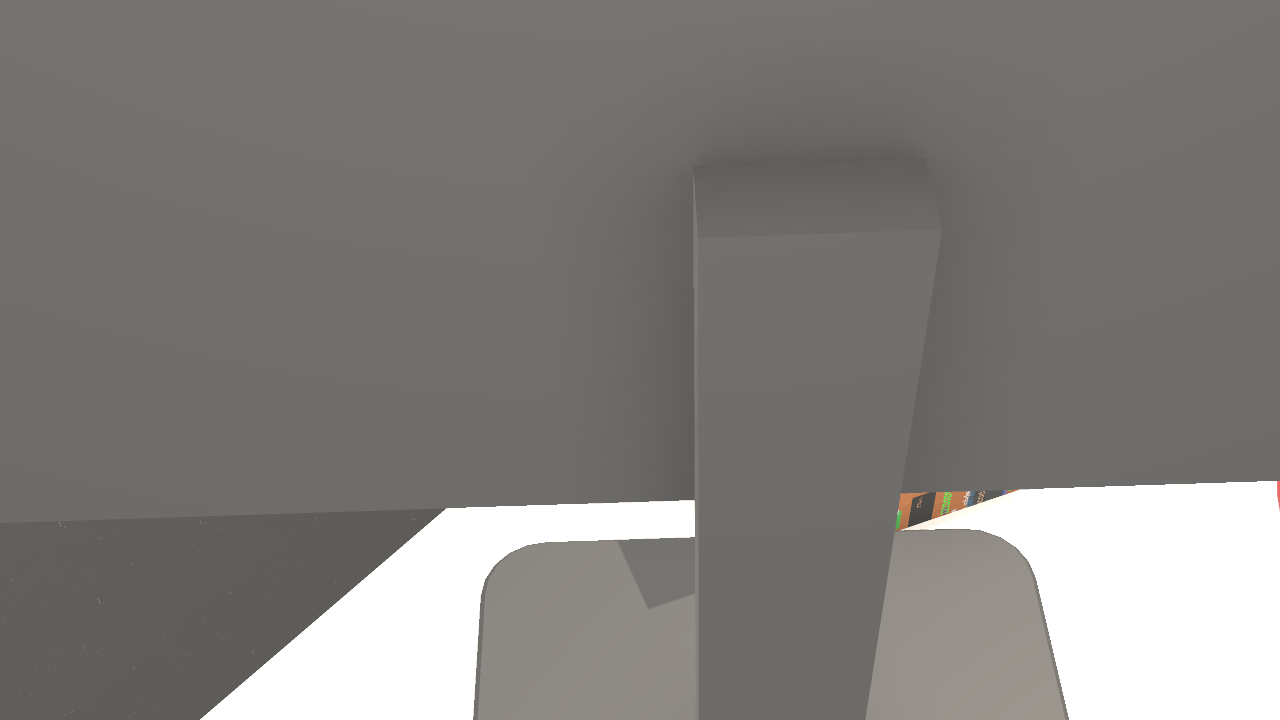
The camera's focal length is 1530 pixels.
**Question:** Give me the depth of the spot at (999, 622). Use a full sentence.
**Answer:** From where the picture was taken, the spot at (999, 622) is about 58.9 centimetres away.

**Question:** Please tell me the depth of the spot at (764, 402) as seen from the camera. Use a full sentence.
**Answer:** From the lens, the spot at (764, 402) is about 38.6 centimetres away.

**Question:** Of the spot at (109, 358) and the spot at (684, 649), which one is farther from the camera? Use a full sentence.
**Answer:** Given the spot at (684, 649) and the spot at (109, 358), the farther one from the lens is the spot at (684, 649).

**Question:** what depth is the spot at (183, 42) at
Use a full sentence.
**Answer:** The range from the camera to the spot at (183, 42) is 33.5 centimetres.

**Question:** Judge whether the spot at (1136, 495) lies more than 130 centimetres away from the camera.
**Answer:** no

